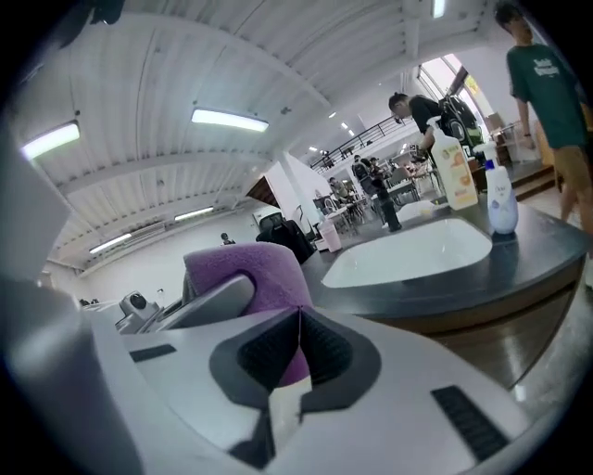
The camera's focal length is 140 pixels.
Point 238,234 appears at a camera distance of 4.7 m.
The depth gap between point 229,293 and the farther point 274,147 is 3.0 m.
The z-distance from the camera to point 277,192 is 3.9 m.
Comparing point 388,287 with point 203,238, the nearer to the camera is point 388,287.
